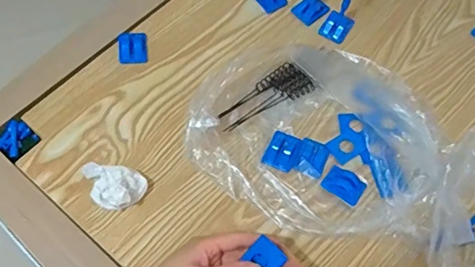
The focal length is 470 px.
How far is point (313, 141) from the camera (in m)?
0.507
